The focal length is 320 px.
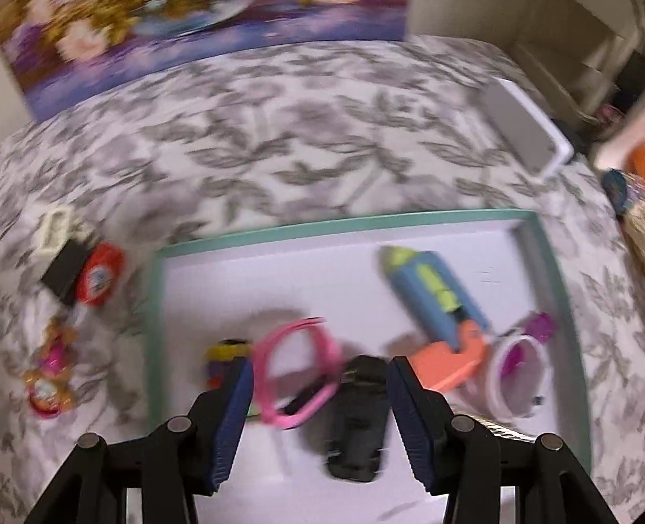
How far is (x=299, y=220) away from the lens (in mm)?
235

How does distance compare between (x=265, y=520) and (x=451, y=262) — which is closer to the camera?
(x=265, y=520)

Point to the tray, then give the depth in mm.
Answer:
(345,228), 207 mm

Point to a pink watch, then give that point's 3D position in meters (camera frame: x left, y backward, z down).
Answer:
(296, 367), at (0.016, -0.191, 0.066)

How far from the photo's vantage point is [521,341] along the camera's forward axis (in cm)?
17.3

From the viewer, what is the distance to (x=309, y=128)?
0.274 m

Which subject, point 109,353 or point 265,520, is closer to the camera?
point 265,520

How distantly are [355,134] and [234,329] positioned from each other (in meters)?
0.197

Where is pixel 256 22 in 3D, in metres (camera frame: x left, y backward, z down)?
(0.080, -0.310, -0.304)

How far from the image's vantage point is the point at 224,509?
15.1cm

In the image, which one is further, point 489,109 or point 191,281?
point 489,109

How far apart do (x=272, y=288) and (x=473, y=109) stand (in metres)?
0.290

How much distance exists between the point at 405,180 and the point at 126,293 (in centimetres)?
24.3

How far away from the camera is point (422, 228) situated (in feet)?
0.715

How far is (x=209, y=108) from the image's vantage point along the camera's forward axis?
291mm

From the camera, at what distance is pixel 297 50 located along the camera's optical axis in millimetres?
335

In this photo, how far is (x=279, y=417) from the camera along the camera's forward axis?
14.5 centimetres

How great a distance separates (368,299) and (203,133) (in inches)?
8.63

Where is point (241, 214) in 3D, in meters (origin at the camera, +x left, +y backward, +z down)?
(0.063, -0.238, -0.037)

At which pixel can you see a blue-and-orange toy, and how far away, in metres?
[438, 298], 0.192 metres

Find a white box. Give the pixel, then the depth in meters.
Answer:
[524, 130], 0.251 meters
